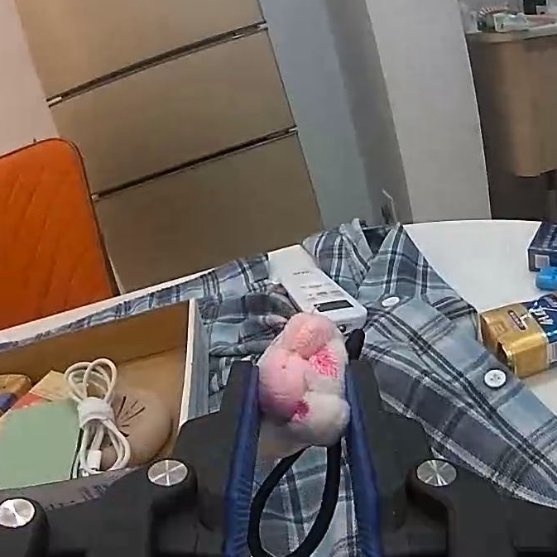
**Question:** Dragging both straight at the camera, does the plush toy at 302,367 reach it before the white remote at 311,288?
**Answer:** Yes

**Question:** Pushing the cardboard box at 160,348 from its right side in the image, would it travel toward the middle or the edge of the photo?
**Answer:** The edge

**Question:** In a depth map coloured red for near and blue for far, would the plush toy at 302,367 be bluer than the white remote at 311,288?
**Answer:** No

